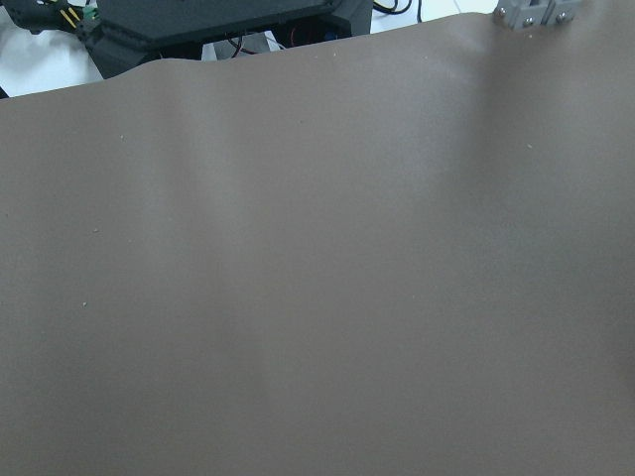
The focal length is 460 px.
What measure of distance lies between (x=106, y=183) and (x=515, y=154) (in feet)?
1.084

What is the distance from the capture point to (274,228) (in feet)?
1.143

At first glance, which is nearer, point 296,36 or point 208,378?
point 208,378

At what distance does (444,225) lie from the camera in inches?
13.73

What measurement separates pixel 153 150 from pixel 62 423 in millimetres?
213

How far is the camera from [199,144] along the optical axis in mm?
384

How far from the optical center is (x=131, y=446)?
0.281 metres

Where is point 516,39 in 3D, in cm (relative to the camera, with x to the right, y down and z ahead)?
(18.8, -19.1, 43.6)

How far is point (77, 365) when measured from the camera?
304mm

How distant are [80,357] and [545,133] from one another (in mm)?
394

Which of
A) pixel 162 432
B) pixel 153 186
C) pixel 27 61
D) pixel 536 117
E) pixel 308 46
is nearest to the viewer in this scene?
pixel 162 432

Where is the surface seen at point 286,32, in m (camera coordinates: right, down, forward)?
(-0.031, -0.204, 0.451)

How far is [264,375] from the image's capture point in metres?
0.300

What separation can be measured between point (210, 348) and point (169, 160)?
0.162 metres

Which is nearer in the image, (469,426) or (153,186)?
(469,426)

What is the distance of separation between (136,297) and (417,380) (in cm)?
20.0

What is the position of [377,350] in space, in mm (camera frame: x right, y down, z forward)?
(40, 73, 307)

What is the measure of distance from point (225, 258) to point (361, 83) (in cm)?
20.1

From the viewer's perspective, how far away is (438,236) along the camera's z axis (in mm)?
344

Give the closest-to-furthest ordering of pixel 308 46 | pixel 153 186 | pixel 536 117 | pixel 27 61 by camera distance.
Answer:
pixel 153 186
pixel 536 117
pixel 308 46
pixel 27 61

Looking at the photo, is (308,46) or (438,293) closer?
(438,293)

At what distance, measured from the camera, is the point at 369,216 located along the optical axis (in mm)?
353

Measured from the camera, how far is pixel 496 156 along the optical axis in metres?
0.376
